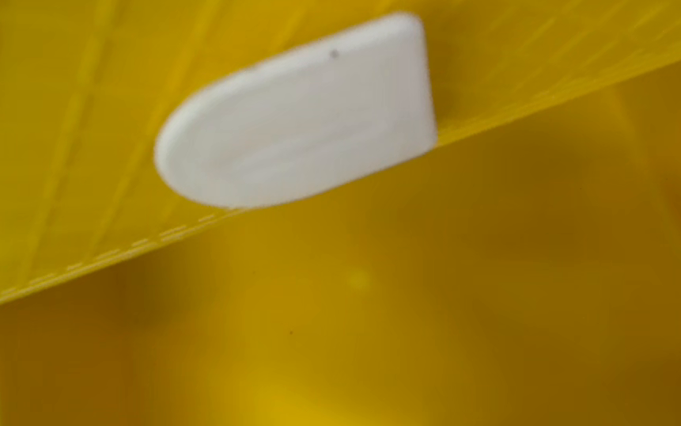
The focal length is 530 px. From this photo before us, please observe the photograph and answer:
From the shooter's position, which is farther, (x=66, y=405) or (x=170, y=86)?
(x=66, y=405)

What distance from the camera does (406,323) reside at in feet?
0.554

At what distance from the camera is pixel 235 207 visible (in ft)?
0.271

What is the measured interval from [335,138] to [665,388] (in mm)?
135

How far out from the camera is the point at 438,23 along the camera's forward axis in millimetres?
70

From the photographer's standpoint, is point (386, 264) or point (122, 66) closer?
point (122, 66)

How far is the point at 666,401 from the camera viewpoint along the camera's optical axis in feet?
0.491

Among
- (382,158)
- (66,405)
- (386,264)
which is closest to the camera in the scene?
(382,158)

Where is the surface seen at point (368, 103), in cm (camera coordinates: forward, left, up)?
(6.8, -0.4, 1.3)

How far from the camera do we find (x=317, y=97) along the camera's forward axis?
0.064 meters

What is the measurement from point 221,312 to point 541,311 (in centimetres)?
10.2

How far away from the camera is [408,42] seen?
0.194 ft

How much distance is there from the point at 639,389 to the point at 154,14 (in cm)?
15.8

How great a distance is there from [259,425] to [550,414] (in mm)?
88

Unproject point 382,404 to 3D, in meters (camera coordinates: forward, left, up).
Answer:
(0.166, -0.014, -0.053)

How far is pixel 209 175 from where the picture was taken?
7.3cm

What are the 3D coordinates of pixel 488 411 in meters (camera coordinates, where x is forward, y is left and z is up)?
(0.159, -0.044, -0.054)

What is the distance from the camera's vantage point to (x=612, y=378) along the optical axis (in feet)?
0.504

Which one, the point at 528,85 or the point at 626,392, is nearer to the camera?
the point at 528,85

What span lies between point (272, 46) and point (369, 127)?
17 mm

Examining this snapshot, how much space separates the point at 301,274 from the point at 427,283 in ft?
0.135

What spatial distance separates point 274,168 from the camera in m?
0.076

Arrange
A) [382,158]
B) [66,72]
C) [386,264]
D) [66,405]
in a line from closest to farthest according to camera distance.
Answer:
1. [66,72]
2. [382,158]
3. [66,405]
4. [386,264]
